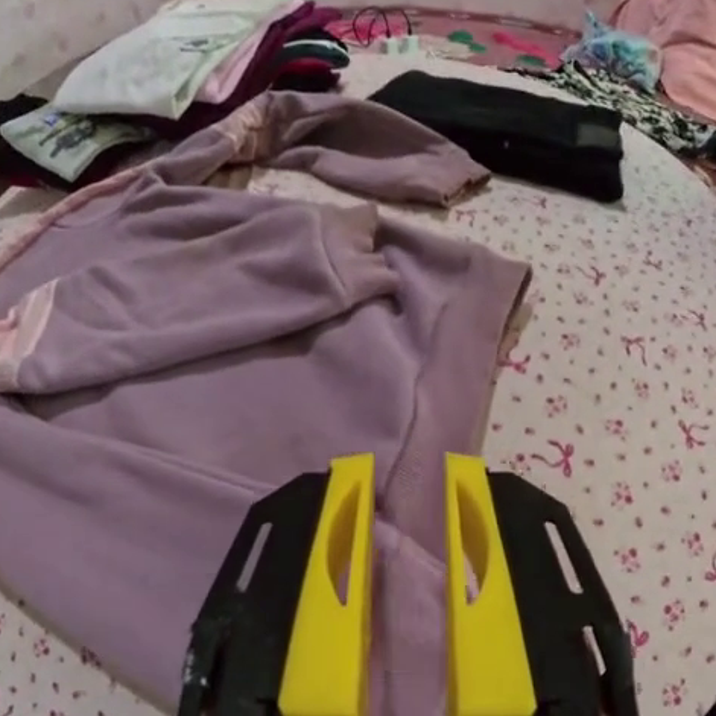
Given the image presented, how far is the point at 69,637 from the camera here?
0.208m

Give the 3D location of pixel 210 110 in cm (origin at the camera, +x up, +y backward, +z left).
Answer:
(37.4, -57.8, 21.9)

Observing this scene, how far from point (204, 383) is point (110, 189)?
41.1 centimetres

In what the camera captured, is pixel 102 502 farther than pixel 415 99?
No

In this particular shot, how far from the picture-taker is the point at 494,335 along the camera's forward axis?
30.2 cm

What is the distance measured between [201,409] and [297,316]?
9.5 centimetres

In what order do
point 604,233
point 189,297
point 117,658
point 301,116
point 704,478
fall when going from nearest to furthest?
1. point 117,658
2. point 704,478
3. point 189,297
4. point 604,233
5. point 301,116

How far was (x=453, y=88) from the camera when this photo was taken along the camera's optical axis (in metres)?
0.602

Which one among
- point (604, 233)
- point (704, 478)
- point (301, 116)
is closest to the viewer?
point (704, 478)

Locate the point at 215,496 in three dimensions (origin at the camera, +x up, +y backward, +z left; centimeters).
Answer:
(-8.1, -24.5, 9.0)

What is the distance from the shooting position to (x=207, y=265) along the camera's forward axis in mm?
387

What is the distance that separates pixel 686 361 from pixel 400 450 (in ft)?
0.922

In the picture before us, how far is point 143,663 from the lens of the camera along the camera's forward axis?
192mm

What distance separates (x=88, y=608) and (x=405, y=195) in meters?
0.464

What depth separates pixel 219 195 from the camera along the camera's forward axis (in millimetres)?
436

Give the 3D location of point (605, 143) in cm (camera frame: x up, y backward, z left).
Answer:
(29.4, -46.8, -30.3)

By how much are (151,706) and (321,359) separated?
256mm

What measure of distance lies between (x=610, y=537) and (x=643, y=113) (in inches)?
44.03

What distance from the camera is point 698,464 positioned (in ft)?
0.823

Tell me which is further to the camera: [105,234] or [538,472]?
[105,234]

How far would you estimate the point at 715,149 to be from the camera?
0.752 metres

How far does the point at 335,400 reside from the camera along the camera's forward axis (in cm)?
28.5

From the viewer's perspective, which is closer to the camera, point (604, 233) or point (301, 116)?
point (604, 233)
